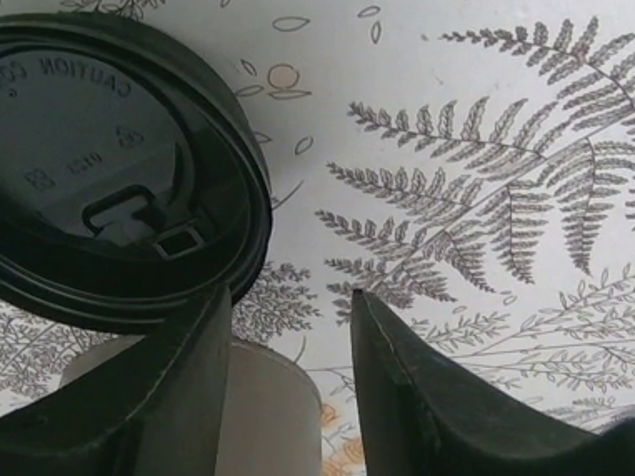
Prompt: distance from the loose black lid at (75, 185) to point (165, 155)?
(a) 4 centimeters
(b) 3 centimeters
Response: b

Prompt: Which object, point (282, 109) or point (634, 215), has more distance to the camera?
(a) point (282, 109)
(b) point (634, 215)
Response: b

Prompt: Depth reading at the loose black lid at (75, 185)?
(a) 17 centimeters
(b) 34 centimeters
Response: a

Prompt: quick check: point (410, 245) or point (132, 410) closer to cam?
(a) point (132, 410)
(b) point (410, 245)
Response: a

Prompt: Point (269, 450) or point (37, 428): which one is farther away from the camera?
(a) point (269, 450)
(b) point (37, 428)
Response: a

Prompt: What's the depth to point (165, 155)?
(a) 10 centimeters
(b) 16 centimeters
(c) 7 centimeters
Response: b

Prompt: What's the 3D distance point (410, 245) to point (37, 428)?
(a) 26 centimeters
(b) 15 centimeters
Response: b

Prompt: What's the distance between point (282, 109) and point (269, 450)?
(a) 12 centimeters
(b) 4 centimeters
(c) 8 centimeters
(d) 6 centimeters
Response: a

